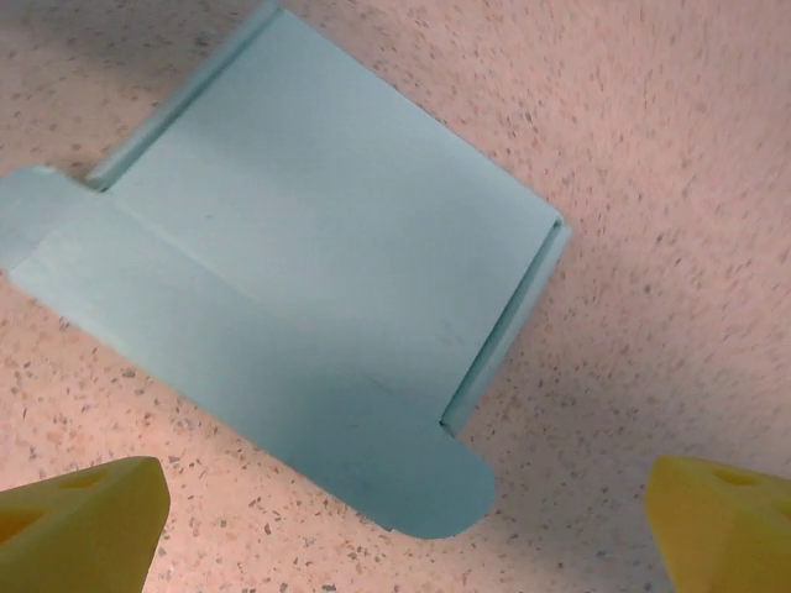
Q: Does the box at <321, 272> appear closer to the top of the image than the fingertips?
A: Yes.
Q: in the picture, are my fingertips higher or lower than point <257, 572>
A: In the picture, the fingertips appear higher than point <257, 572>.
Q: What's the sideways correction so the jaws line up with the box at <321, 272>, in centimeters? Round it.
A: Approximately 3 cm to the left.
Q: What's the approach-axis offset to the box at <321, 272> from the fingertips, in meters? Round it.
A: Something like 0.09 m.
